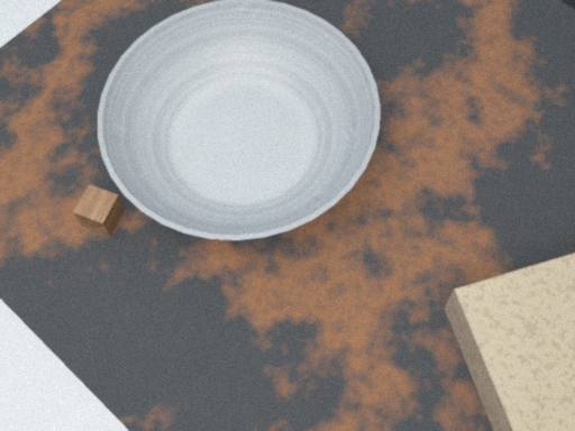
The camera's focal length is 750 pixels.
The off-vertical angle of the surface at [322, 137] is 61 degrees.
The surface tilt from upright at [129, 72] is 32 degrees.
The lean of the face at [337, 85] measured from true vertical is 47 degrees.
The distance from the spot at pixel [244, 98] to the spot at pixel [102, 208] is 11.4 cm.
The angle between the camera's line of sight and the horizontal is 65 degrees.
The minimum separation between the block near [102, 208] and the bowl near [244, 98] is 1.0 cm.
